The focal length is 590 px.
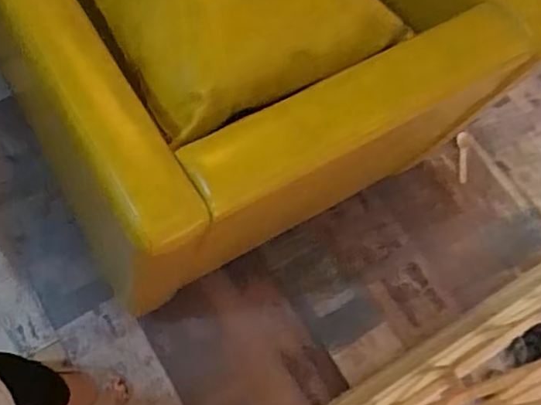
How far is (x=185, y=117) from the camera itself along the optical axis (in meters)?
0.906

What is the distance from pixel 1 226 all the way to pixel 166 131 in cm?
61.8

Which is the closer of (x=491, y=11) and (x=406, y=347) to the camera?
(x=491, y=11)

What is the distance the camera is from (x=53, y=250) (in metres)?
1.323

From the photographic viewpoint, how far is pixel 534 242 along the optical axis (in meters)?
1.665

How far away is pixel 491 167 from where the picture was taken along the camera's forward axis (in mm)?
1711

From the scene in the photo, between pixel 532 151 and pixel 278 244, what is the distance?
75.3cm

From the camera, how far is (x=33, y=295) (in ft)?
4.186

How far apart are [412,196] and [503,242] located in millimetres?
240

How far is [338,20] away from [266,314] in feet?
2.393

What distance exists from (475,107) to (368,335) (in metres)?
0.562

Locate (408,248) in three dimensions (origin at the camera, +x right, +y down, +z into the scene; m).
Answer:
(0.321, 0.109, 1.564)

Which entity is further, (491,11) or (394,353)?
(394,353)

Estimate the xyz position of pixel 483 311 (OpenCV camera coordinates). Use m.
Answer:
(0.470, 0.247, 1.518)

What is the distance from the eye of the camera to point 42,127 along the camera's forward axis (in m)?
1.514

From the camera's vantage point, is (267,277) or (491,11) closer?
(491,11)

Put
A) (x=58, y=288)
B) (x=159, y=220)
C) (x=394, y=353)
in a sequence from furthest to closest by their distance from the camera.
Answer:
(x=394, y=353) → (x=58, y=288) → (x=159, y=220)

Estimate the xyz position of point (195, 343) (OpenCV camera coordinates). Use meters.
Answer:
(-0.179, 0.324, 1.373)

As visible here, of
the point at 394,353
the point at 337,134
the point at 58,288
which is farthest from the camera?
the point at 394,353

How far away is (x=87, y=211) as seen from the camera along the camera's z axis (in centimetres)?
138.4

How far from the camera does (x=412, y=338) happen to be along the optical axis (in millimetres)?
1482

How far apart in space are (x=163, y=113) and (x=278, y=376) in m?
0.721

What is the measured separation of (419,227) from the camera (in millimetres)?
1596
